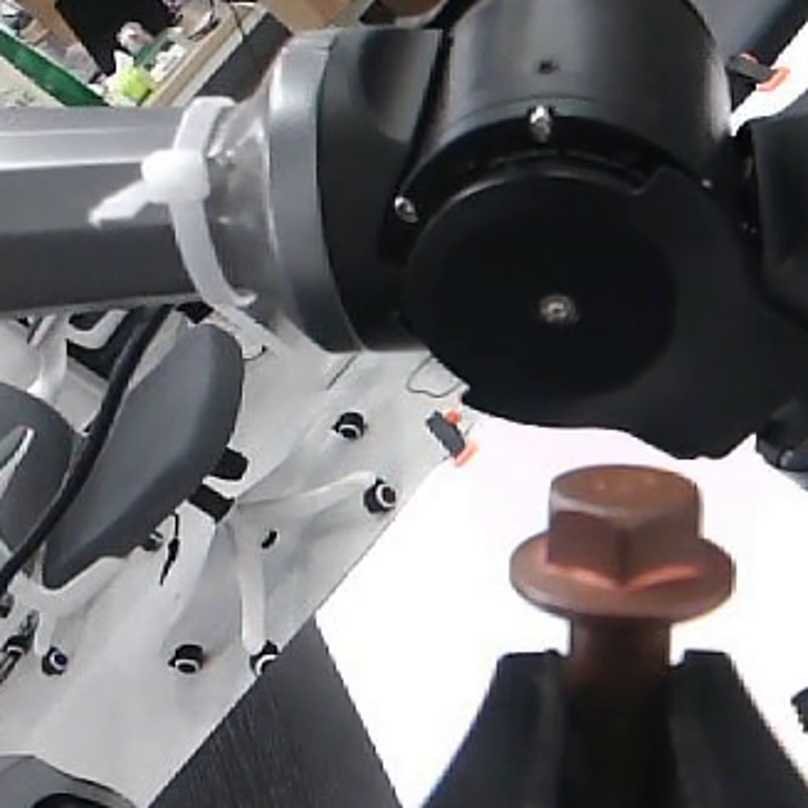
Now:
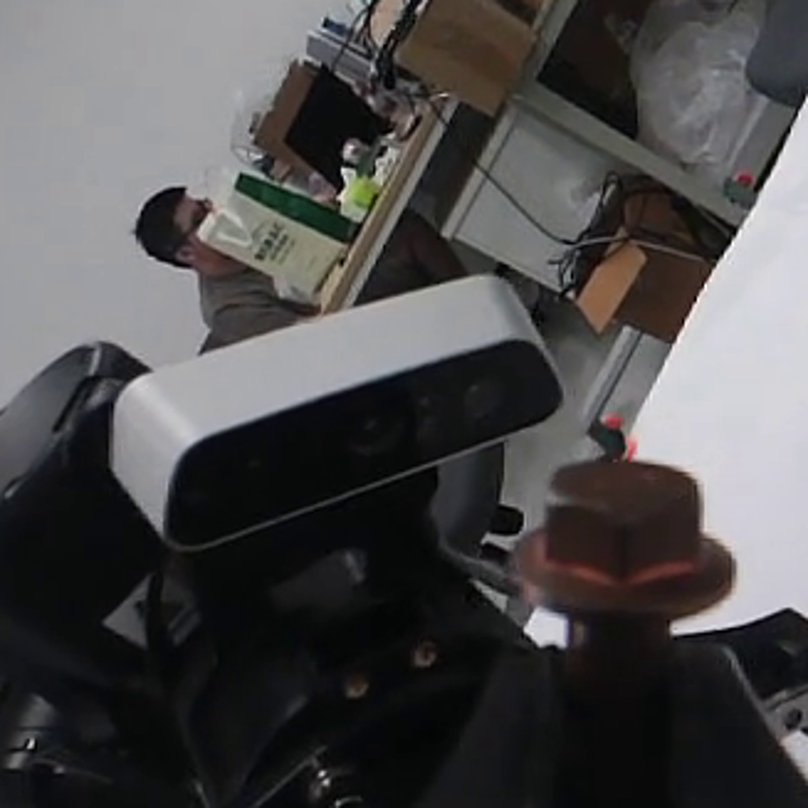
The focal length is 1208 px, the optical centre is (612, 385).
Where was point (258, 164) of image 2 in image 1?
[9, 19]
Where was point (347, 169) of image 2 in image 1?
[121, 54]
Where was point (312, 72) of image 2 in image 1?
out of view
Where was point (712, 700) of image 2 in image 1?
on the gripper
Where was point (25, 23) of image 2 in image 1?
out of view
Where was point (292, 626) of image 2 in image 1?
moved
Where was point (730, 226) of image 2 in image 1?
hidden
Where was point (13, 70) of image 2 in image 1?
out of view
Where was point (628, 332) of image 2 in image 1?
hidden
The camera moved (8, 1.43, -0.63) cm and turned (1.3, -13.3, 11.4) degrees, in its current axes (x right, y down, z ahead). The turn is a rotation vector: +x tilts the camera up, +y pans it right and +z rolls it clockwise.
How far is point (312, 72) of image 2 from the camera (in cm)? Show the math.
Match in image 1: out of view, so can't triangulate
Depth by eye ~ 298.4 cm
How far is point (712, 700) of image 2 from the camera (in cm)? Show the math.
Match in image 1: it moves with the camera, so can't triangulate
Depth by eye ~ 10.6 cm
